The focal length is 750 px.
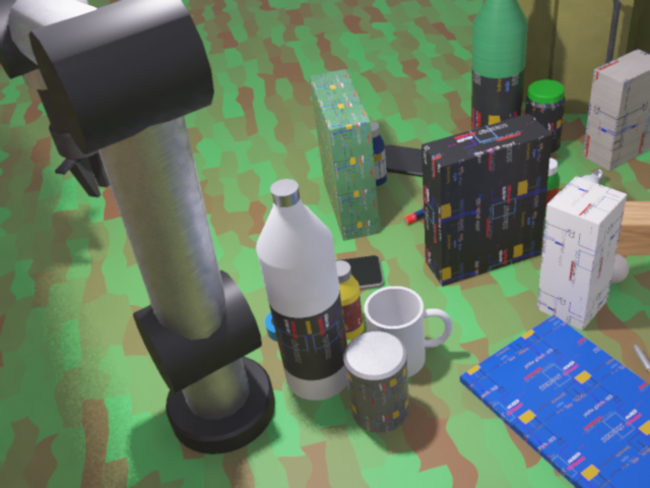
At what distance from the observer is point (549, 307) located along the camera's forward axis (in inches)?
40.40

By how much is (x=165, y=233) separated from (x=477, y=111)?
75.9 centimetres

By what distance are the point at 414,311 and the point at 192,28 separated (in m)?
0.52

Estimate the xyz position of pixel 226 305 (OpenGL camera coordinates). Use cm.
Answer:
(-11.0, -6.9, -84.1)

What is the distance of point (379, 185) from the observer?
130.7 cm

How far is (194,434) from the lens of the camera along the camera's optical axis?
90.8cm

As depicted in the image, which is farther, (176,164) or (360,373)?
(360,373)

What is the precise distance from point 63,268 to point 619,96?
938 millimetres

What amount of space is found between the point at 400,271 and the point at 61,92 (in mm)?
662

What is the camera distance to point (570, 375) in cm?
94.1

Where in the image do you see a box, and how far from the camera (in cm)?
(579, 251), 93.3 cm

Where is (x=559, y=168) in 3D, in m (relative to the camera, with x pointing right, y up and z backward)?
(0.404, 0.131, -1.288)

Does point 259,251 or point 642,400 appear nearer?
point 259,251

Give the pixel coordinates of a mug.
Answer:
[401,312]

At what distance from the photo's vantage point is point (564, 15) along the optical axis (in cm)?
128.9

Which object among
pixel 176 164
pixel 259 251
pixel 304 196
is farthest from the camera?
pixel 304 196

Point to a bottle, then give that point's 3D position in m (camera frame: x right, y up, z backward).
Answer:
(304, 295), at (-0.024, -0.058, -0.847)

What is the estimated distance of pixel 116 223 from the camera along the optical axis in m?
1.31

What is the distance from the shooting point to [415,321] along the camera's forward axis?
925 millimetres

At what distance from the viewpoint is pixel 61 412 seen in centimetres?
100.3
